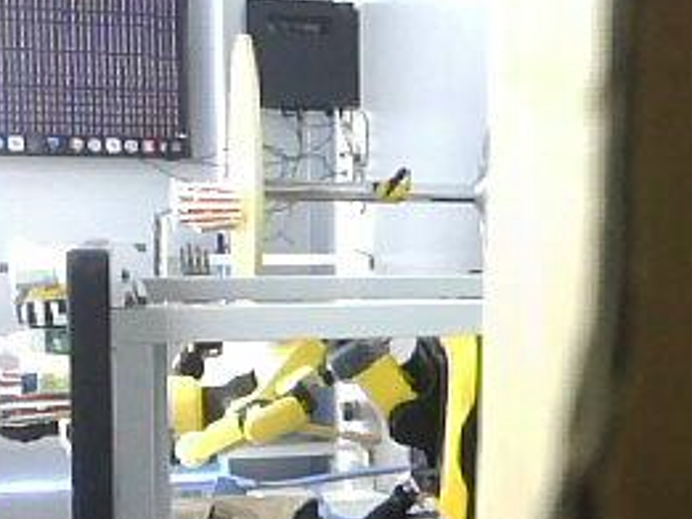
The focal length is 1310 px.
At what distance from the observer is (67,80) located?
516.3 cm

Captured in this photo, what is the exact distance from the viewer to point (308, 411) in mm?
3194

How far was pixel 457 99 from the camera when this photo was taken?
4261 mm

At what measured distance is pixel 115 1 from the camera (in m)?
5.16

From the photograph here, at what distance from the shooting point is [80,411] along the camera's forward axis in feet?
5.36

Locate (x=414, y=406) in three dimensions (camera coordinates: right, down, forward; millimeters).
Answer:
(175, 378, 3351)

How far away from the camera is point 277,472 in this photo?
12.134ft

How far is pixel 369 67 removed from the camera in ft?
16.89

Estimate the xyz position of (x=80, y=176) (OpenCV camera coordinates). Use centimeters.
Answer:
(-99.4, -31.3, 519.3)

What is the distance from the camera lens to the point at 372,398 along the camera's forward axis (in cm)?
336.0

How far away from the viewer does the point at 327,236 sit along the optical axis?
520.8 centimetres
